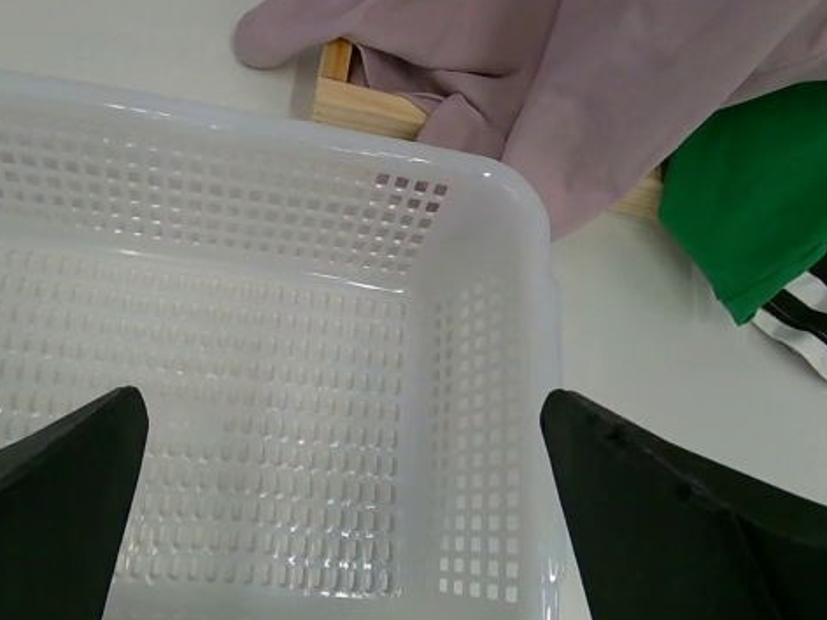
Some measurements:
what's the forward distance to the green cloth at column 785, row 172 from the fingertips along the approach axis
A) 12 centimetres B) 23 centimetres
B) 23 centimetres

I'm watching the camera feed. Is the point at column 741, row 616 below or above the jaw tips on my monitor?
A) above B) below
B) below

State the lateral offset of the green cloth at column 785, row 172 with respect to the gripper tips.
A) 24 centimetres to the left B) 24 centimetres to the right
B) 24 centimetres to the right

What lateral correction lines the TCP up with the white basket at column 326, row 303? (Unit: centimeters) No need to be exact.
2 centimetres to the left.

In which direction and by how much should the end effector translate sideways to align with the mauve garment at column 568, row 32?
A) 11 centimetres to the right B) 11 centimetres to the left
A) 11 centimetres to the right

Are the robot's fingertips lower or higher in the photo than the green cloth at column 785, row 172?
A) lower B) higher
A) lower

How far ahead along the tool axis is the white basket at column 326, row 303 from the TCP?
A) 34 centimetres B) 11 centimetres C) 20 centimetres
C) 20 centimetres

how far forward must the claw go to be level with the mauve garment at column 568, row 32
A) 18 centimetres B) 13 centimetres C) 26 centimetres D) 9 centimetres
C) 26 centimetres

